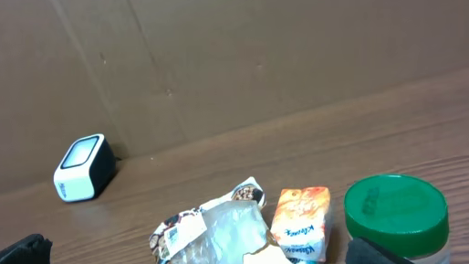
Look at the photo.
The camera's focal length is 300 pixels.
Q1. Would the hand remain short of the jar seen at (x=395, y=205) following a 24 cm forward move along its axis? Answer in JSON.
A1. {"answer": false}

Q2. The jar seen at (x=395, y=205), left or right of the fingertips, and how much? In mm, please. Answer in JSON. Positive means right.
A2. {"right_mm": 133}

